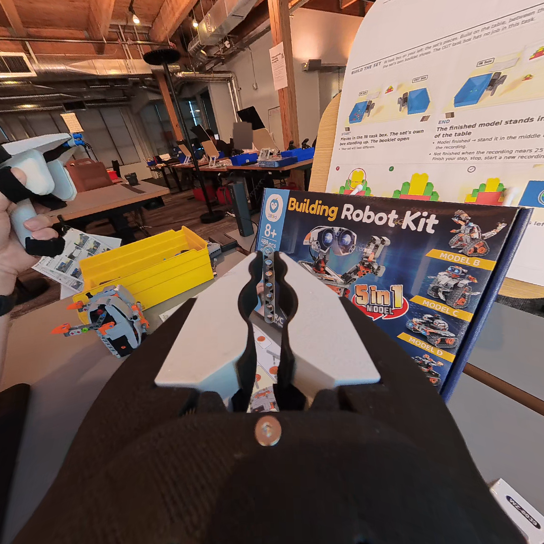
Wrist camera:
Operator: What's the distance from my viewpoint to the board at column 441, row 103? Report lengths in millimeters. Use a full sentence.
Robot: The board at column 441, row 103 is at a depth of 257 millimeters.
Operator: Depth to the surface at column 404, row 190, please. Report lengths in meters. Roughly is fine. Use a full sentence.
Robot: Looking through the camera, the surface at column 404, row 190 is about 0.30 meters away.
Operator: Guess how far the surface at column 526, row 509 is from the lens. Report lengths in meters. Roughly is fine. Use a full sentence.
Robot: In this image, the depth of the surface at column 526, row 509 is roughly 0.19 meters.
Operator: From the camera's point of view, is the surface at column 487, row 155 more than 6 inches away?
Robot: yep
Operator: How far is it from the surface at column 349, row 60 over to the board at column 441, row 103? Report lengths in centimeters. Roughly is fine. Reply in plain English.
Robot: Straight-line distance, the surface at column 349, row 60 to the board at column 441, row 103: 16 centimeters.
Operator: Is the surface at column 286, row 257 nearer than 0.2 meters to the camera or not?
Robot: yep
